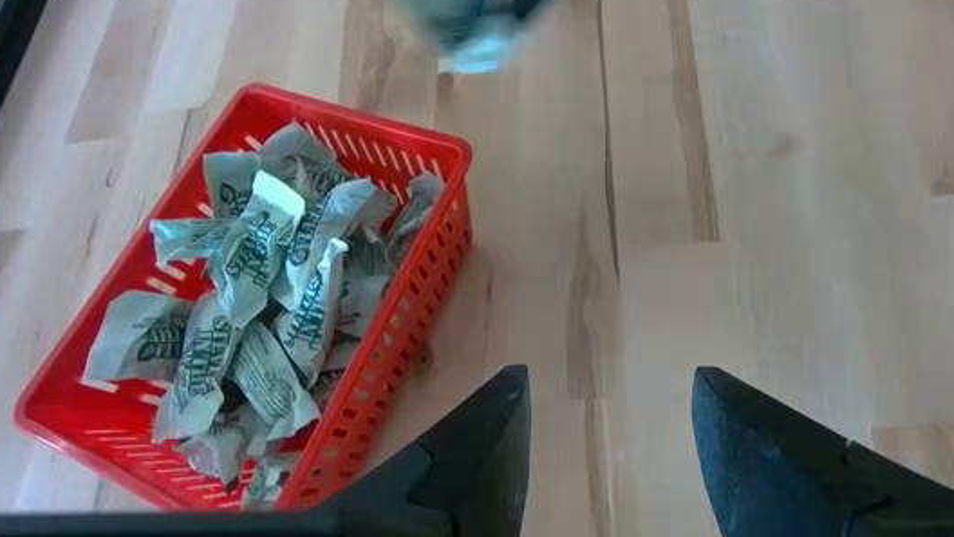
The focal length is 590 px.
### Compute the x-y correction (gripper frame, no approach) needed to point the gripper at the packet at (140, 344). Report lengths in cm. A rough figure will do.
left 16 cm; down 4 cm

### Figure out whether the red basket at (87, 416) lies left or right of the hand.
left

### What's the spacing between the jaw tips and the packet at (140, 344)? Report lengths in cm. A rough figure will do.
19 cm

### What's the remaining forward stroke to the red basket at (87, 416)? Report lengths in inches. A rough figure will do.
3 in

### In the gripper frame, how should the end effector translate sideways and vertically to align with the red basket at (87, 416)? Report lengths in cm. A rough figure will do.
left 18 cm; down 6 cm

